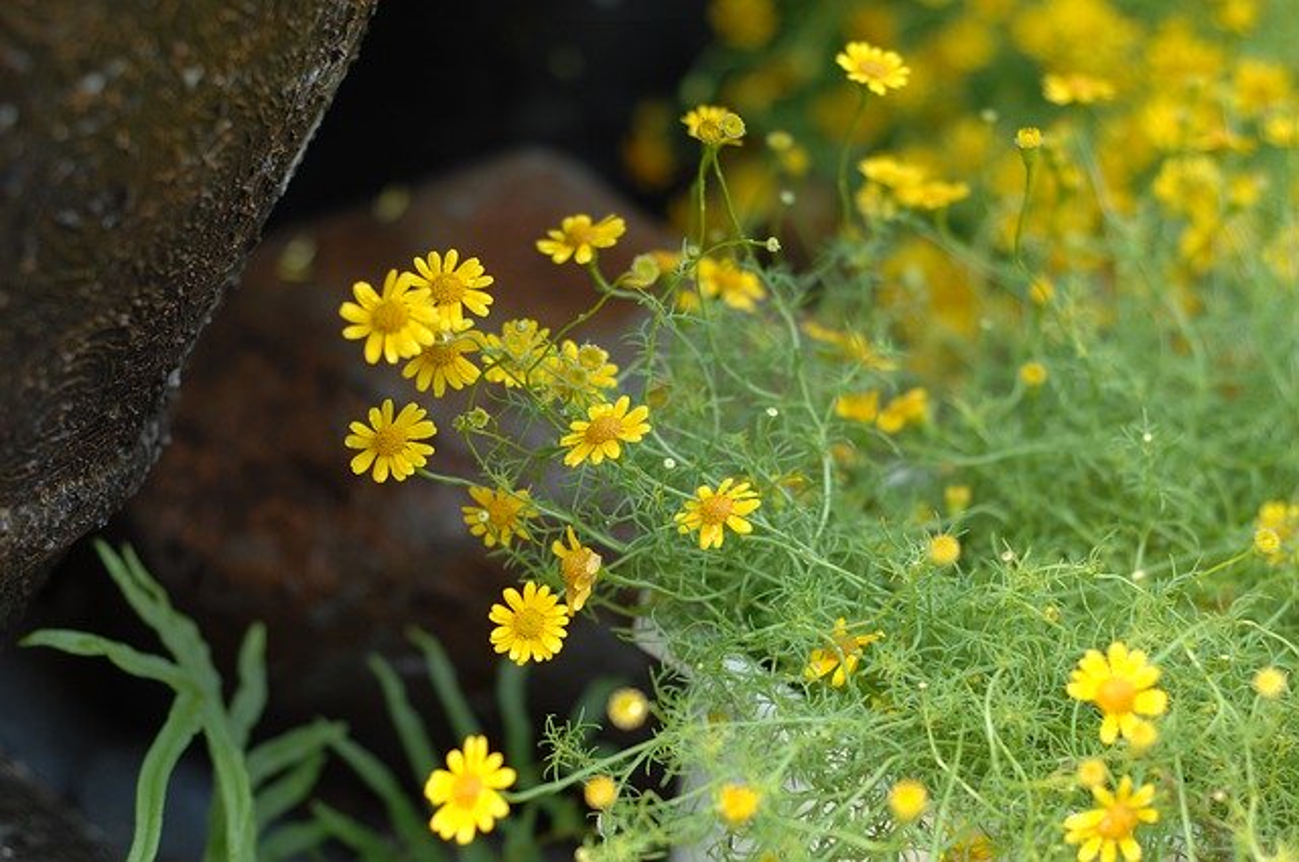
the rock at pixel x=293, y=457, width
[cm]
16.8 cm

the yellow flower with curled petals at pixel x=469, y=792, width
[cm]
2.1 cm

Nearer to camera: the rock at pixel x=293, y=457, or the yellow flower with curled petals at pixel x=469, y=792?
the yellow flower with curled petals

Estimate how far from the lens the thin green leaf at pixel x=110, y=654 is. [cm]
56.1 cm

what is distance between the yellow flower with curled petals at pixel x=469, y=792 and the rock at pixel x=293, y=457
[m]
0.274 m

